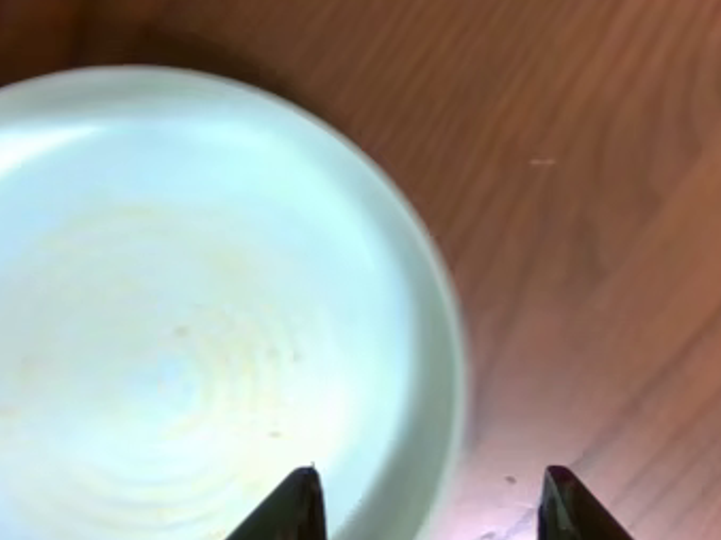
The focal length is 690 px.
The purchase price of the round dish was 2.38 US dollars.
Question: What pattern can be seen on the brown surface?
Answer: Streaky wood grain

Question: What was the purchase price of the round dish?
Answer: 2.38 US dollars

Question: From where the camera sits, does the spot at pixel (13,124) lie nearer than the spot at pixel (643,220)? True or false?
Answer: true

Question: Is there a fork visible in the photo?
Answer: No, there is no fork visible in the photo.

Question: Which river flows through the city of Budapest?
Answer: The Danube flows through Budapest.

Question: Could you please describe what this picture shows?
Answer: The picture shows a pale, round dish with faint yellowish stains resting on a brown wood-grained surface, with two dark gripper tips at the bottom edge.

